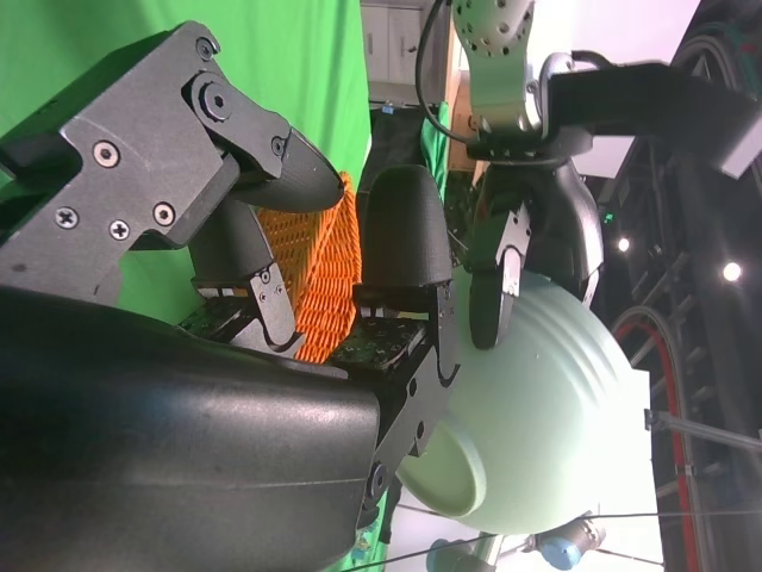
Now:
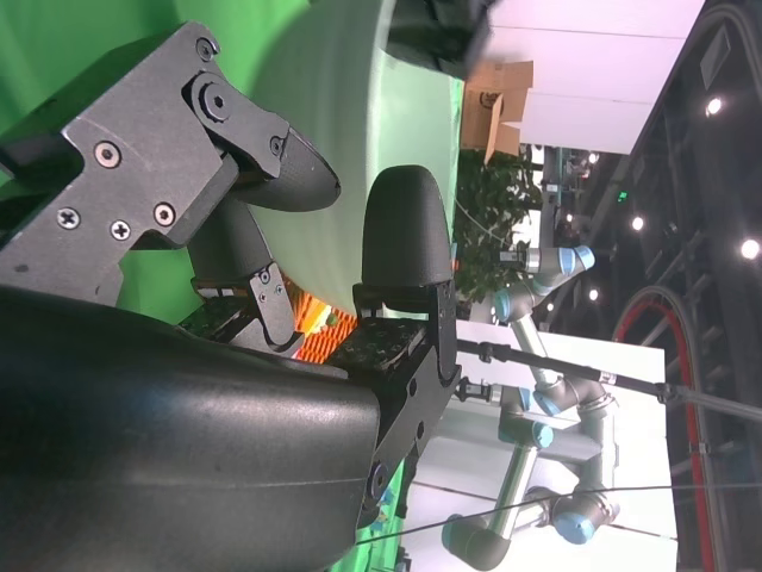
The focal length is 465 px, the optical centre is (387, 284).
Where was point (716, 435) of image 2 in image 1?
[701, 457]
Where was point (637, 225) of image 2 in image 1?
[623, 246]
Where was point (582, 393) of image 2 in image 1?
hidden
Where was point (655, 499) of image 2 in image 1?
[641, 525]
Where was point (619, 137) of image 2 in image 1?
[604, 163]
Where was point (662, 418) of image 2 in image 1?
[647, 441]
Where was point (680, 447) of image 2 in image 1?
[665, 469]
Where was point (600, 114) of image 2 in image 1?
hidden
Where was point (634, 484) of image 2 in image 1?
[619, 511]
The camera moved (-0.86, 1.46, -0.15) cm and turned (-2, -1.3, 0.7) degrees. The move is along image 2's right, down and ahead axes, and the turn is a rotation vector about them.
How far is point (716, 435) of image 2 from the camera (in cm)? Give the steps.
Same point in image 1: (701, 457)
Lens distortion: small
Without the rotation = (701, 457) rotated by (2, 1.3, -0.7) degrees = (715, 437)
Disparity in y = 437 - 435 = 2 px, too small to triangulate
Estimated depth ~ 333.6 cm
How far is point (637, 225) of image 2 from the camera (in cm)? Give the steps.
Same point in image 1: (623, 246)
Lens distortion: small
Without the rotation = (623, 246) rotated by (2, 1.3, -0.7) degrees = (637, 226)
Disparity in y = 226 - 225 = 1 px, too small to triangulate
Estimated depth ~ 498.8 cm
